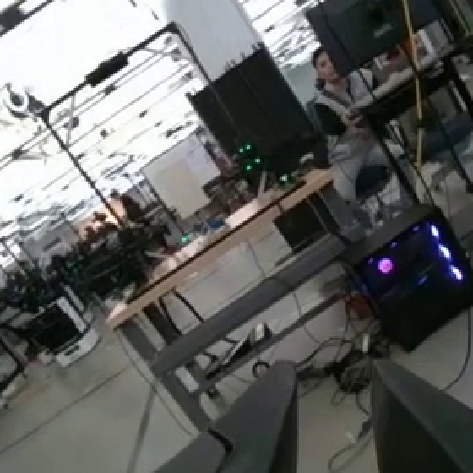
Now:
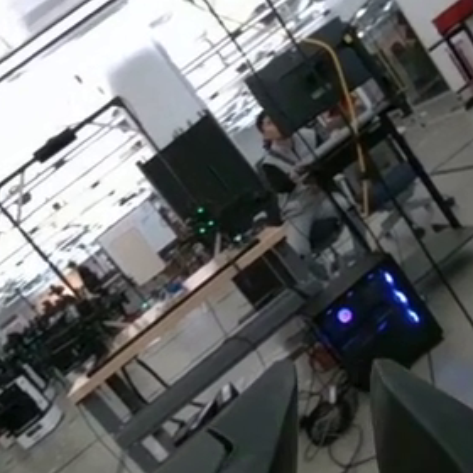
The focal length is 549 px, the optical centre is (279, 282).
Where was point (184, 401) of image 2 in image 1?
[218, 336]
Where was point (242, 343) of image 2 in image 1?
[279, 285]
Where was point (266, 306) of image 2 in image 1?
[305, 250]
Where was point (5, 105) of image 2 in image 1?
[59, 24]
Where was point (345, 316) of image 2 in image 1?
[386, 267]
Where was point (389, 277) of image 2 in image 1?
[435, 231]
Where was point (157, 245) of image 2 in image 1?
[202, 180]
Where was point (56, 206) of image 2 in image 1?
[104, 133]
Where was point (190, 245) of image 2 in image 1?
[233, 183]
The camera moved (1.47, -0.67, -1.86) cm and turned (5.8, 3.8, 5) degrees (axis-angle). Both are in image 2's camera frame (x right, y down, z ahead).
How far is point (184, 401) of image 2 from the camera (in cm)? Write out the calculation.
In image 1: (218, 336)
Lens distortion: small
Corrected for the turn = (218, 336) rotated by (-5.8, -3.8, -5) degrees = (187, 401)
Disparity in x = 187 - 184 = 3 px, too small to triangulate
Depth ~ 258.9 cm
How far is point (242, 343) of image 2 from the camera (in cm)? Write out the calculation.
In image 1: (279, 285)
Lens distortion: small
Corrected for the turn = (279, 285) rotated by (-5.8, -3.8, -5) degrees = (245, 342)
Disparity in x = 245 - 242 = 3 px, too small to triangulate
Depth ~ 260.1 cm
